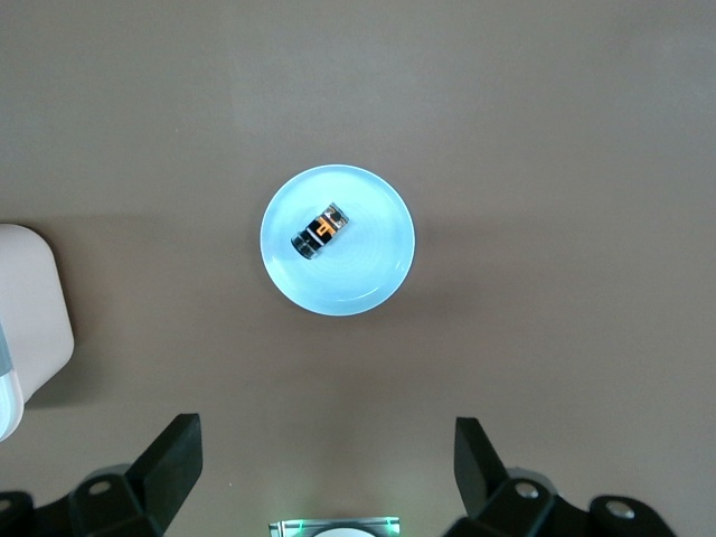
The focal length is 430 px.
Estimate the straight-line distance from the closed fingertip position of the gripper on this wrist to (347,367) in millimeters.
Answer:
422

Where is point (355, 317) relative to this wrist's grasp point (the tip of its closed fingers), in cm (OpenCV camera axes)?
(0.3, 0.1, 39.7)

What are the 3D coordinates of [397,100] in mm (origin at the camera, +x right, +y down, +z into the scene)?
(42, -193, 491)

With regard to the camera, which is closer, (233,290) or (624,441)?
(233,290)

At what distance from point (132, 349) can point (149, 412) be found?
3.79 inches

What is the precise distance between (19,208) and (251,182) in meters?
0.285

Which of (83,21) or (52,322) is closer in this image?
(83,21)

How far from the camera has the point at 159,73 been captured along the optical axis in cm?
48.1

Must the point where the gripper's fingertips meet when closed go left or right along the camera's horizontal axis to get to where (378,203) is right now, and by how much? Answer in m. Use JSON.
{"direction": "right", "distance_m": 0.032}

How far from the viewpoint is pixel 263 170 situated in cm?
51.2

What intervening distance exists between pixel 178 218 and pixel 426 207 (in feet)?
0.991

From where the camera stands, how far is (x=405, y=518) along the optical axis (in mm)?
648

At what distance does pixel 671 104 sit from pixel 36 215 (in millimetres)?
763

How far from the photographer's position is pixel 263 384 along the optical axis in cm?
58.6

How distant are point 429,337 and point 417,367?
0.046 metres

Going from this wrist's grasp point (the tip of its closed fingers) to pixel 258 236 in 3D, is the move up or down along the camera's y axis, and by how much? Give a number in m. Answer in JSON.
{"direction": "up", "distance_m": 0.101}

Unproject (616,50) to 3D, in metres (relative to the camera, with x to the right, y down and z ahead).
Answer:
(0.285, -0.244, 0.477)

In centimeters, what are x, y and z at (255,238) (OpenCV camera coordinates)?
(-13.0, -3.9, 53.3)

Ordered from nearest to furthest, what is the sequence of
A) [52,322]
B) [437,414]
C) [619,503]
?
[619,503]
[52,322]
[437,414]

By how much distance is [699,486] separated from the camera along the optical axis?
634 mm

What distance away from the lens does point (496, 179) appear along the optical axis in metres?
0.514

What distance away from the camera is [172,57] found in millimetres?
477

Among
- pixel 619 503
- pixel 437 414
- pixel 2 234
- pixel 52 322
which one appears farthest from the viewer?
pixel 437 414

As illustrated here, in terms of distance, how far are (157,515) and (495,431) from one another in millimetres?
570

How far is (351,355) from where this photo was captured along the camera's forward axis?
22.64 inches

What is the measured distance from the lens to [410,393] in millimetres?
590

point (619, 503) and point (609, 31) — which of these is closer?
point (619, 503)
